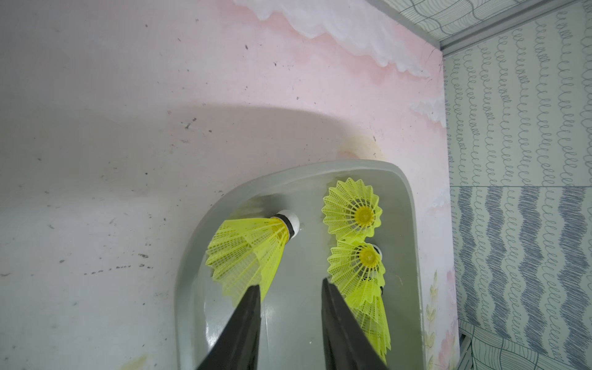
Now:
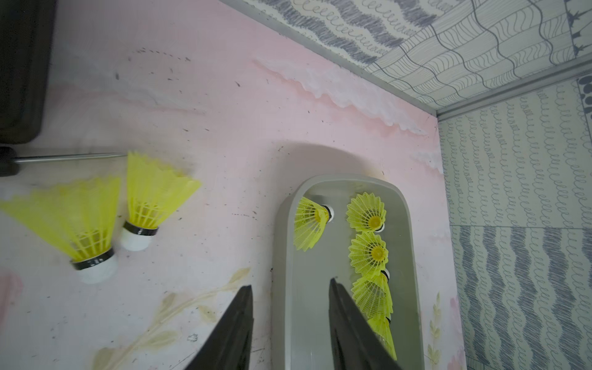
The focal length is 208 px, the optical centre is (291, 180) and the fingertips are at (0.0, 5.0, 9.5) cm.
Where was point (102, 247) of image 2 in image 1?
out of view
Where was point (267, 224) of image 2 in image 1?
[172, 270]
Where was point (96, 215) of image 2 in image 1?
out of view
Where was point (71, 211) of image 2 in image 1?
out of view
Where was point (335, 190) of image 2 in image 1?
[302, 183]
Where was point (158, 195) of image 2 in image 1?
out of view
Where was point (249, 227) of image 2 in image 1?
[137, 285]
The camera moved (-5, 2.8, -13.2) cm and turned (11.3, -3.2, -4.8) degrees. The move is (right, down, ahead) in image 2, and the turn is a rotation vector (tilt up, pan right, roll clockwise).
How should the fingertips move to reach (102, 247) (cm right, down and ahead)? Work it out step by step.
Same point in image 1: out of view, so can't triangulate
Depth by eye ≈ 16.7 cm
Right of the camera ≈ -15.2 cm
Down from the camera ≈ 5.1 cm
From the fingertips = (right, down, depth) − fingertips = (-15.2, 5.1, 16.7) − (0.0, 5.0, 9.5) = (-15.2, 0.1, 7.2) cm
Between the fingers? no
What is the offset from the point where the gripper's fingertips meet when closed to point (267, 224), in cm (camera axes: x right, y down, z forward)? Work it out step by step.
Same point in image 1: (172, 270)
Lens distortion: small
Corrected for the turn = (172, 270) rotated by (-11.3, 3.2, 4.8) degrees = (166, 309)
Disparity in x = 166 − 267 = -101 px
Pixels from centre = 166 − 291 = -125 px
Depth = (focal length × move right − pixels from centre × move ahead) / disparity = (208 × (-5) − (-125) × (-13.2)) / (-101) = (-1040 − 1650) / (-101) = -2690 / (-101) = 26.6 cm
Right of the camera ≈ -3.1 cm
Down from the camera ≈ 5.3 cm
From the fingertips = (right, down, depth) − fingertips = (-3.1, 5.3, 26.6) − (0.0, 5.0, 9.5) = (-3.1, 0.3, 17.1) cm
Between the fingers? no
